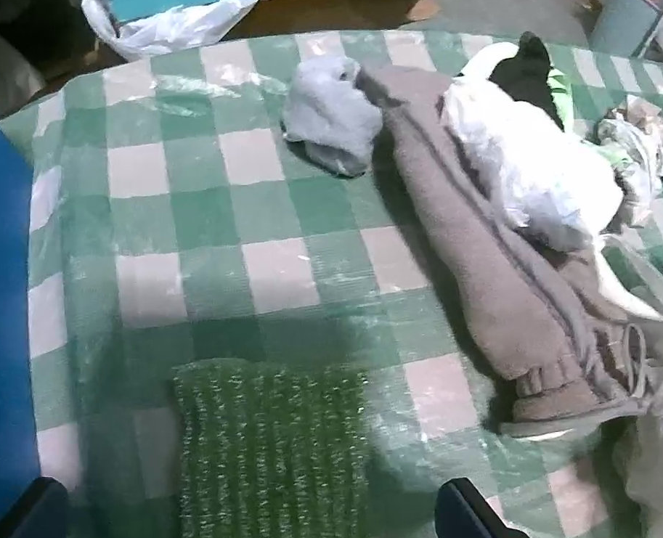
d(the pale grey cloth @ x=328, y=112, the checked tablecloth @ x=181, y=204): 8.2 centimetres
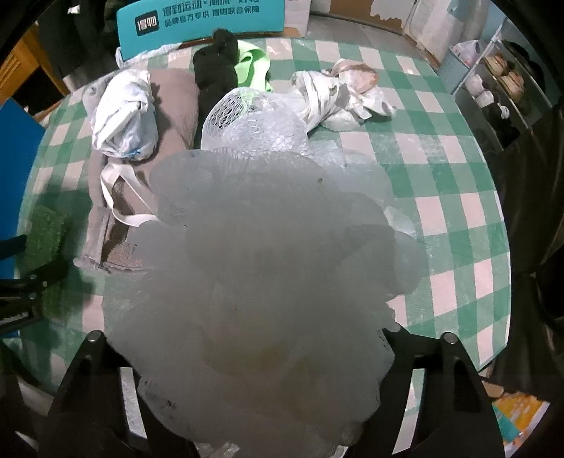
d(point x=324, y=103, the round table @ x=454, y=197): 15.4 centimetres
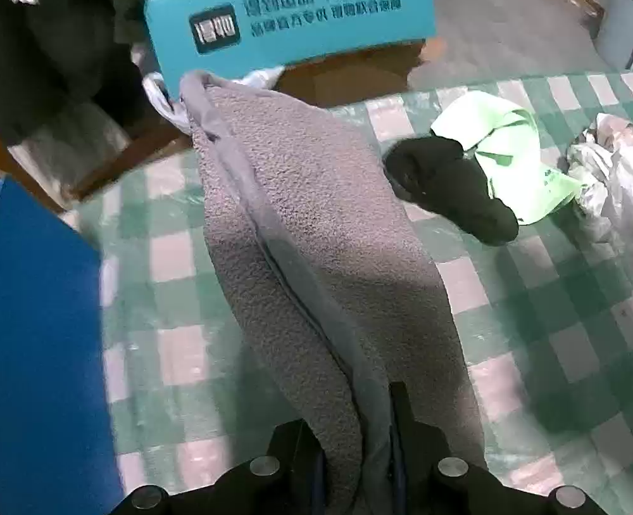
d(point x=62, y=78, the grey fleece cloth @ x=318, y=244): 52.8 centimetres
